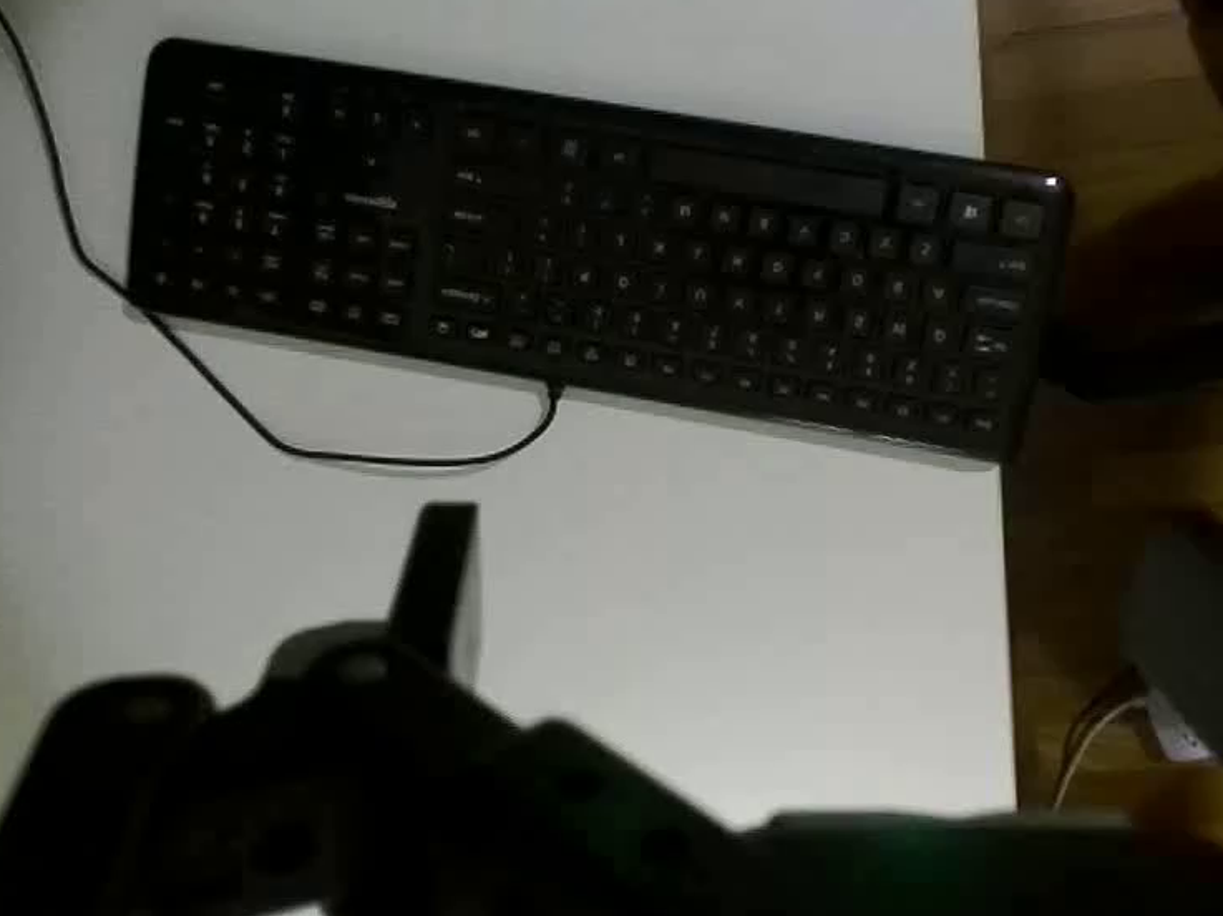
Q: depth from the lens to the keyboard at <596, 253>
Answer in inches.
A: ~23.3 in
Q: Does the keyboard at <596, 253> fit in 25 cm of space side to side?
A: Yep
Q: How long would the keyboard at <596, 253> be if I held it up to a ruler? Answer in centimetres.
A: ~45.4 cm
